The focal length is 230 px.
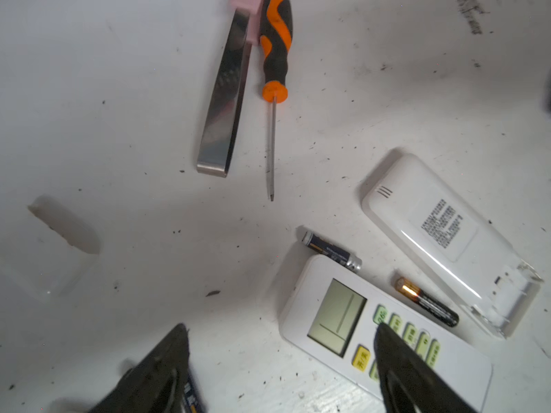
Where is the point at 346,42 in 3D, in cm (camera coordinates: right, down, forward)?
(6.1, -13.3, 19.6)

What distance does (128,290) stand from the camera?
0.512 ft

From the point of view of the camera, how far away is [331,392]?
0.151 meters

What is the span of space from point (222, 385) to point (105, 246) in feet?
0.378

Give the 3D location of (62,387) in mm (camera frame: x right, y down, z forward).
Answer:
(-129, 103, 145)

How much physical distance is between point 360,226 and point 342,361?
8.2cm

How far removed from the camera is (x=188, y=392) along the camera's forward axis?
5.53 inches

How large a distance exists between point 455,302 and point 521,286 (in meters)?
0.046

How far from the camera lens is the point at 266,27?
0.170 meters

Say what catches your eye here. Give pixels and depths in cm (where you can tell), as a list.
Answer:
- orange-and-black screwdriver (273,53): 17.0 cm
- clear cover (46,250)

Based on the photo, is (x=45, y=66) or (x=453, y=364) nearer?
(x=453, y=364)

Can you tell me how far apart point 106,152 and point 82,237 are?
0.189ft

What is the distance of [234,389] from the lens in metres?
0.149

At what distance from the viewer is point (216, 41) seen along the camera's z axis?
0.622 ft

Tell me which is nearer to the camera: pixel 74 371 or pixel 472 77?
pixel 74 371

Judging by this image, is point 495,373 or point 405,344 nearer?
point 405,344

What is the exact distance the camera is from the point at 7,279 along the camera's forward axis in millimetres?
154

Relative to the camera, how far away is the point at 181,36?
18.9cm
